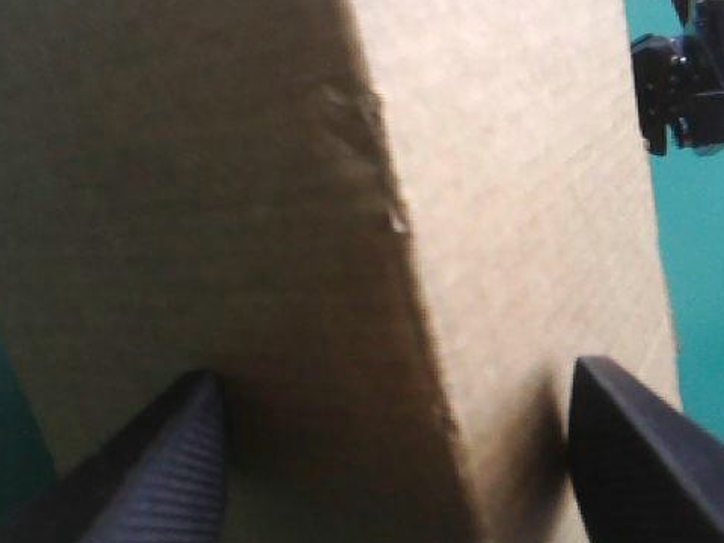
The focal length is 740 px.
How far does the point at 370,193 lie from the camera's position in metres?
0.09

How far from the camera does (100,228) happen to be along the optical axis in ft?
0.40

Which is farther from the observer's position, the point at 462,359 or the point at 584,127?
the point at 584,127

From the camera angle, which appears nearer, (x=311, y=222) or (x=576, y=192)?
(x=311, y=222)

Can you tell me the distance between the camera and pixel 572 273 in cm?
13.8

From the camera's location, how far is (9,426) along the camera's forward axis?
0.28 metres

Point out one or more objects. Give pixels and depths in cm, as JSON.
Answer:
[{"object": "cardboard box", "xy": [287, 198], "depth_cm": 9.9}]

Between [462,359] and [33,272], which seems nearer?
[462,359]

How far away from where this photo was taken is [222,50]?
96 millimetres

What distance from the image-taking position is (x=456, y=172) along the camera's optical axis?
104 mm

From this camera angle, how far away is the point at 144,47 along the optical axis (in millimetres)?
103

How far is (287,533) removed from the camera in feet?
0.41

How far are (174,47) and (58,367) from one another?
7.3cm

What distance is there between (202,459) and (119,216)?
1.57 inches

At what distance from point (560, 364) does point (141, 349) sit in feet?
0.23

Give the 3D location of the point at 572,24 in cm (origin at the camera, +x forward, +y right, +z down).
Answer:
(14.7, 4.2, -5.0)

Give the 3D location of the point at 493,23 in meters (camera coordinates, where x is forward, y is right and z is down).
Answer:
(0.116, 0.021, -0.039)

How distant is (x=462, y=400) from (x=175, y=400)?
3.9cm
